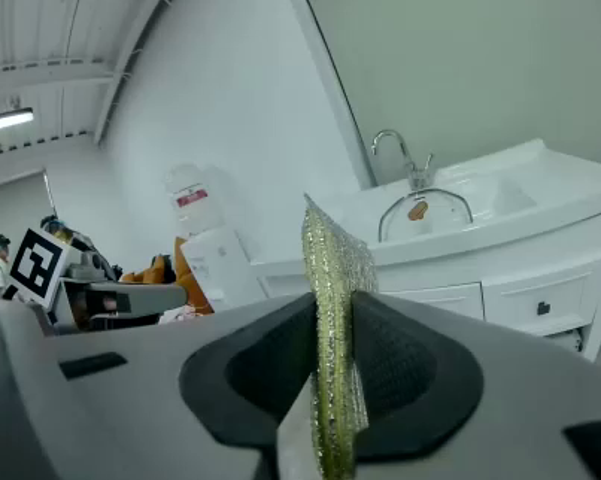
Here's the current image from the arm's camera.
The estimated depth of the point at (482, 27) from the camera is 46 cm.
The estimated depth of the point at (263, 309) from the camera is 10 cm.
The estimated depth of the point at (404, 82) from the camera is 76 cm.
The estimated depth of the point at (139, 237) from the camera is 329 cm.
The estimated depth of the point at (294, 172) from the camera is 115 cm.
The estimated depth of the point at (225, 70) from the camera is 110 cm.
